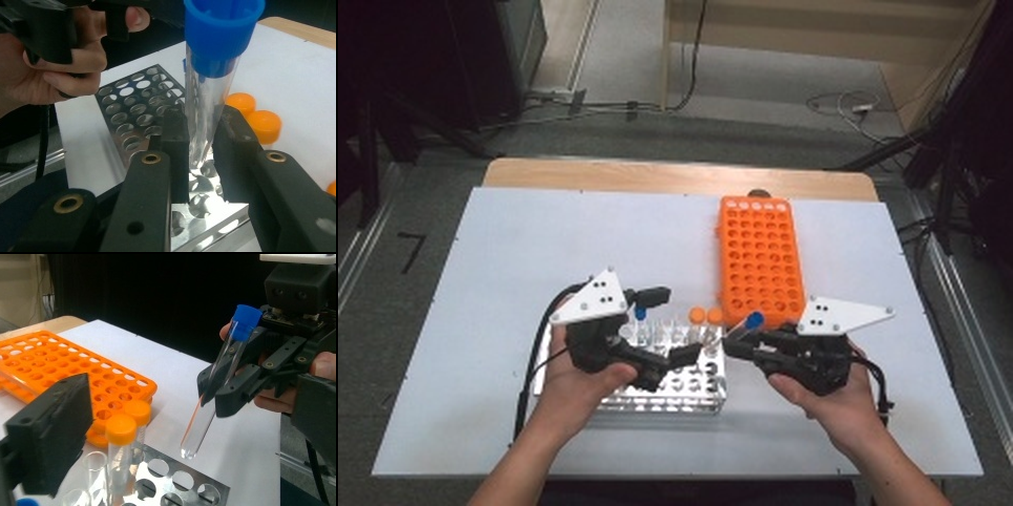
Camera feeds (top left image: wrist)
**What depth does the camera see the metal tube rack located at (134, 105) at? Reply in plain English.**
Around 270mm.

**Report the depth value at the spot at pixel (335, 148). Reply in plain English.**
Close to 253mm.

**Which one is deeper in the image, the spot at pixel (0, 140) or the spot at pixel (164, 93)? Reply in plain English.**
I think the spot at pixel (0, 140).

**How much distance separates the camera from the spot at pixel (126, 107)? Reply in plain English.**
Approximately 270mm.

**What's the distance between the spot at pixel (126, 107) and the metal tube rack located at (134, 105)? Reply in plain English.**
Roughly 10mm.

